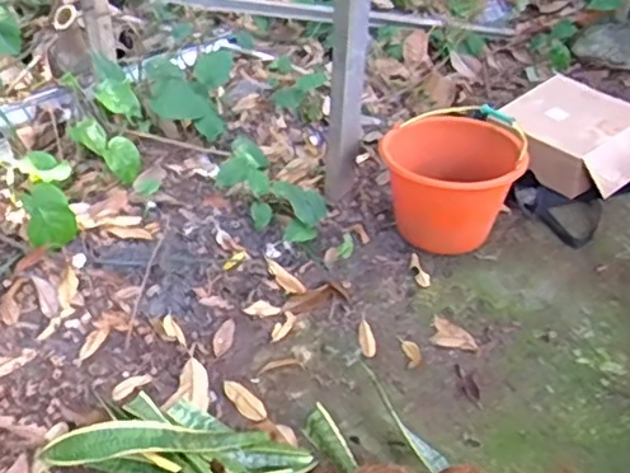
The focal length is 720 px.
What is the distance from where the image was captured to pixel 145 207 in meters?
1.399

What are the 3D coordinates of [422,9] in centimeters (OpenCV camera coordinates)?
(30.5, -64.6, 205.4)

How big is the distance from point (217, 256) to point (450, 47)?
0.994m

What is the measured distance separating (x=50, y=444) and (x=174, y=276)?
0.362 meters

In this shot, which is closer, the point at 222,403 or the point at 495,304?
the point at 222,403

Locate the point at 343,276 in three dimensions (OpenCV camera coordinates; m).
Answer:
(0.053, 0.075, 1.351)

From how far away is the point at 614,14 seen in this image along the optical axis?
198.2 centimetres

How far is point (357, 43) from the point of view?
1.318 meters

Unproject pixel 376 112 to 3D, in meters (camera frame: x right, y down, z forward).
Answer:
(0.152, -0.307, 1.780)

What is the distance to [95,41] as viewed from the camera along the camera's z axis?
4.920ft

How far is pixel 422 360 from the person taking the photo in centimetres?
116.9

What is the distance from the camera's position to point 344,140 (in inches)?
56.42

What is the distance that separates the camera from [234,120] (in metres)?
1.659

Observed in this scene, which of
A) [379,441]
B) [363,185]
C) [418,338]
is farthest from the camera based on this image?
[363,185]

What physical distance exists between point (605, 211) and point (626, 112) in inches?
9.76

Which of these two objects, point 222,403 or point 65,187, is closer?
point 222,403

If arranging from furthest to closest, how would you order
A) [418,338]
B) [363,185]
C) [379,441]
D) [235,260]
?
[363,185]
[235,260]
[418,338]
[379,441]

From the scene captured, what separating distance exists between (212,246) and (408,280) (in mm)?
373

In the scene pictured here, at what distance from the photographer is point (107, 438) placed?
1015mm

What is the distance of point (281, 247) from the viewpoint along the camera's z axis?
136.6 cm

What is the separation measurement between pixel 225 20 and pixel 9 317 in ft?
3.552

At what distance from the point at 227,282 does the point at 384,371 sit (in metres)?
0.337

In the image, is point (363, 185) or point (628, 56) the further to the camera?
point (628, 56)
